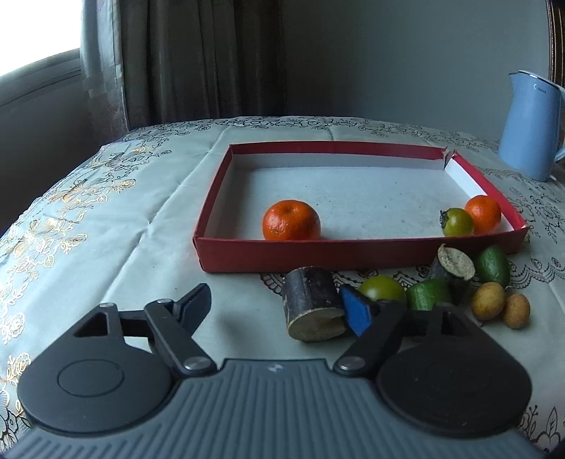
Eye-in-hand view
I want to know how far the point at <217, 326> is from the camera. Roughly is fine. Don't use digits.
one hundred fifty-eight millimetres
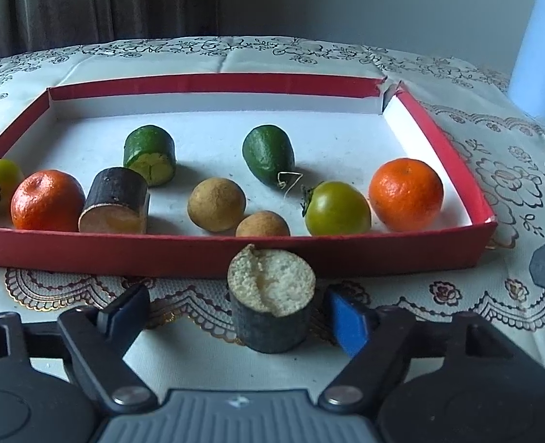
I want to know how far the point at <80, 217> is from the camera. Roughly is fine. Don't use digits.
one hundred fifty-eight millimetres
